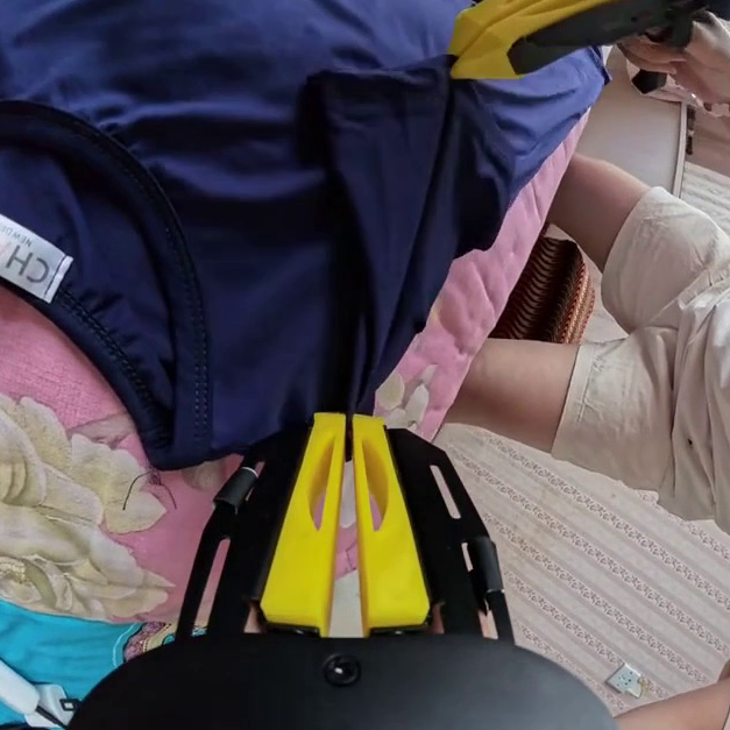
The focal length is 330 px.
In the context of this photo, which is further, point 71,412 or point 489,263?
point 489,263

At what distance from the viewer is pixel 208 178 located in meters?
0.106

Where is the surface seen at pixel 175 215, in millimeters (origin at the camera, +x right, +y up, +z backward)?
(-69, 57, -104)

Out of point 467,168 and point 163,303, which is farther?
point 467,168

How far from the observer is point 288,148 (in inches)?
4.73

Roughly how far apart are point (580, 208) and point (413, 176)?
0.533 m

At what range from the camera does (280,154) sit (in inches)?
4.69

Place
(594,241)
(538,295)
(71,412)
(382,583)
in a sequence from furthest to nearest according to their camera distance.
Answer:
(538,295), (594,241), (71,412), (382,583)

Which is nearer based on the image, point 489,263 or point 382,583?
point 382,583

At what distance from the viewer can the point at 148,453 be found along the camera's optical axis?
0.120m

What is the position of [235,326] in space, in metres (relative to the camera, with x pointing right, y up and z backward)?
(-0.054, 0.017, -0.132)

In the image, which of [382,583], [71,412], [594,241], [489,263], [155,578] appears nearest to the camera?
[382,583]

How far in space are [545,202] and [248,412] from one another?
345 mm

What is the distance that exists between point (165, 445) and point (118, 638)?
20.9 centimetres

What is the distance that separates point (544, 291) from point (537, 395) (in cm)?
35.6

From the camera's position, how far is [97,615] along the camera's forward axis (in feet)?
0.423

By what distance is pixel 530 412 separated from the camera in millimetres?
441

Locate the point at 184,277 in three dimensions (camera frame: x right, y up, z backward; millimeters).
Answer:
(-69, 35, -114)

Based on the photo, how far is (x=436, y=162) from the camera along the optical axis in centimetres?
17.2

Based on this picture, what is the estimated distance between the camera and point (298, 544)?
0.069 m

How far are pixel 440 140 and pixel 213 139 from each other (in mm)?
126

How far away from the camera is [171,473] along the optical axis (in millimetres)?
135
